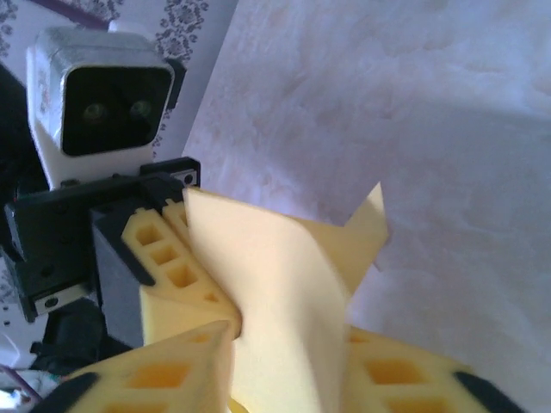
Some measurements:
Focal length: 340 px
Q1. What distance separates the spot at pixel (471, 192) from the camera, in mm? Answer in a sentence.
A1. The spot at pixel (471, 192) sits 156 mm from the camera.

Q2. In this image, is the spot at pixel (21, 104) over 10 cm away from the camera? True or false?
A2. True

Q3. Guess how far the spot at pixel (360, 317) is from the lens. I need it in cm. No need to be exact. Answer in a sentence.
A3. From the lens, the spot at pixel (360, 317) is about 19 cm away.

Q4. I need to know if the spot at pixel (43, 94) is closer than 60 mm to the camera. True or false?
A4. False

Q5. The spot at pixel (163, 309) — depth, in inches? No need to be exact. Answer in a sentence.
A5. The spot at pixel (163, 309) appears at a camera distance of 5 in.

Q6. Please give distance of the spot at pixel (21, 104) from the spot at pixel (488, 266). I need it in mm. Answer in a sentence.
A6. Measured in 3D, the distance from the spot at pixel (21, 104) to the spot at pixel (488, 266) is 242 mm.

